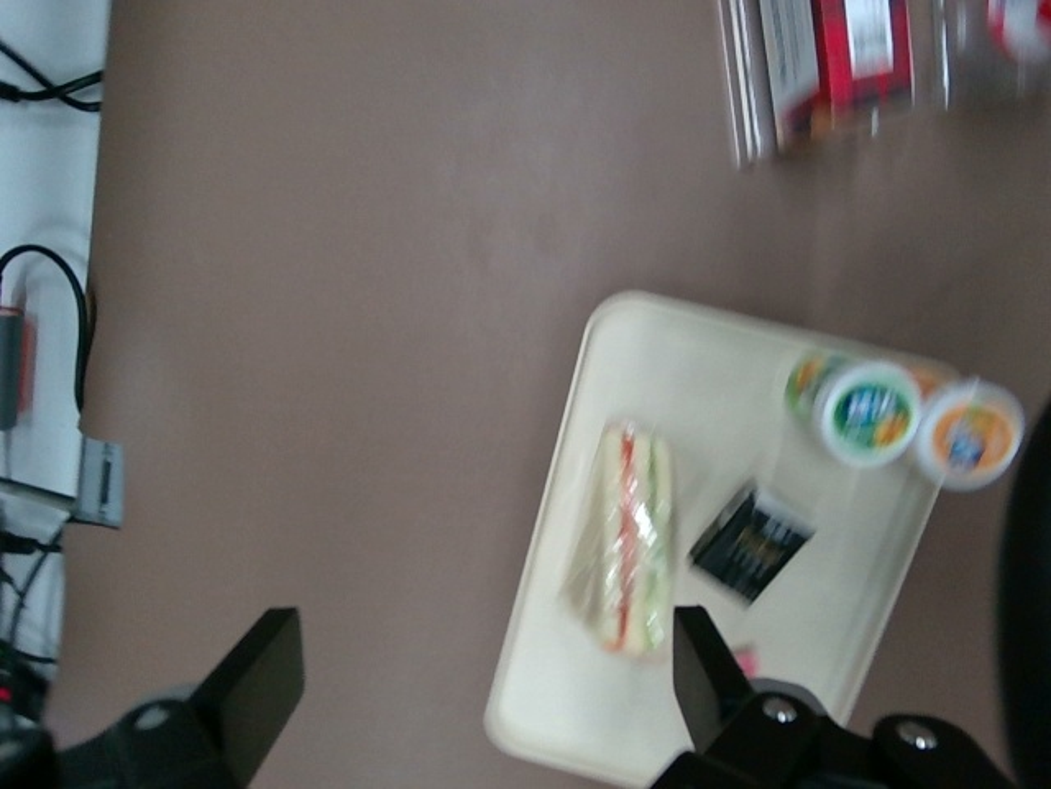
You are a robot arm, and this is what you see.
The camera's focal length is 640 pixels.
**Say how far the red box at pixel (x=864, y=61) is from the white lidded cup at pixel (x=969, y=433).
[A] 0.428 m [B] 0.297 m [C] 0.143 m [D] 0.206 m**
D

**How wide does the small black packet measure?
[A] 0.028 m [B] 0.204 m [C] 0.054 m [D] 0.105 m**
C

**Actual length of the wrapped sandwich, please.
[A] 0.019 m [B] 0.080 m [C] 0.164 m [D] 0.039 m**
C

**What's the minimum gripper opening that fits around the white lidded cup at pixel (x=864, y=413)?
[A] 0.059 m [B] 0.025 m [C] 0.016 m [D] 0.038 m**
A

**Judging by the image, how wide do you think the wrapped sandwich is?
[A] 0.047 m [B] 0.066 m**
B

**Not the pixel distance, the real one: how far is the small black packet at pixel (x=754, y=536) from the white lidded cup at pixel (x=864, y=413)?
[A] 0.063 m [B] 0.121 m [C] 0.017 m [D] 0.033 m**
B

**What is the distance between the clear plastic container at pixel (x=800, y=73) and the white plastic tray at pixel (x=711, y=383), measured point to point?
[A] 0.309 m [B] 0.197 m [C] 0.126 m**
B

